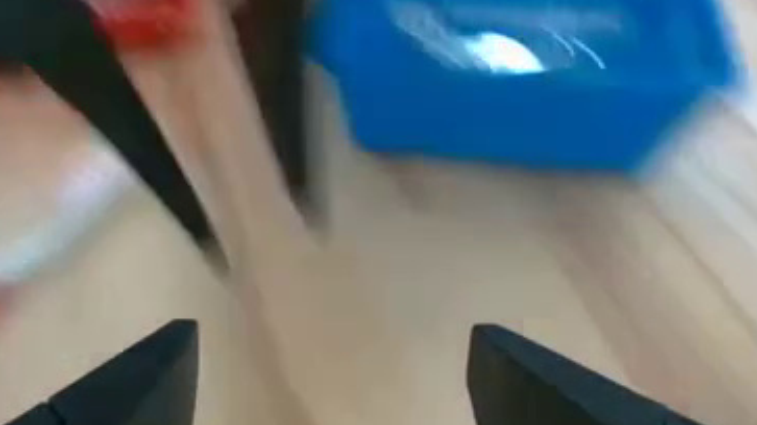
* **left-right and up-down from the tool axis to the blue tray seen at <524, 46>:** Right by 10.7 cm; up by 2.3 cm
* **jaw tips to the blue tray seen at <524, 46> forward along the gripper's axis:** 24.8 cm
